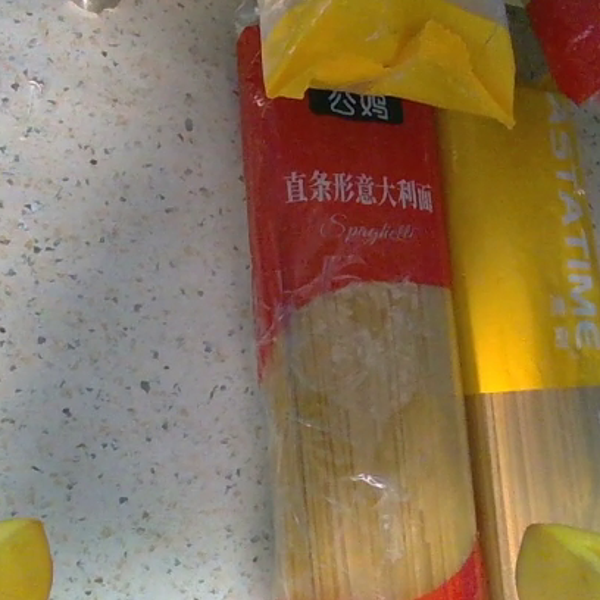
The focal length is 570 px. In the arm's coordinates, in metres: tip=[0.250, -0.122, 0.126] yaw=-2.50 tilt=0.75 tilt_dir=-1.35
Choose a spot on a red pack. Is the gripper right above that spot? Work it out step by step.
Red pack: pixel (355, 390)
Where the gripper would land: (165, 501)
Offset right in the image ≈ 0.060 m
Offset up in the image ≈ 0.039 m
Image right, in the arm's axes = (cos(yaw), sin(yaw)) = (cos(-2.50), sin(-2.50)) = (-0.801, -0.598)
Image up, in the arm's axes = (-sin(yaw), cos(yaw)) = (0.598, -0.801)
Move = offset right × image right + offset up × image up = 0.060 × (-0.801, -0.598) + 0.039 × (0.598, -0.801) = (-0.025, -0.067) m
New position = tip + move = (0.250, -0.122) + (-0.025, -0.067) = (0.225, -0.189) m
Distance to move = √((-0.025)² + (-0.067)²) = 0.072 m
Lined up (within 0.02 m)? 0.072 ≥ 0.02, so no
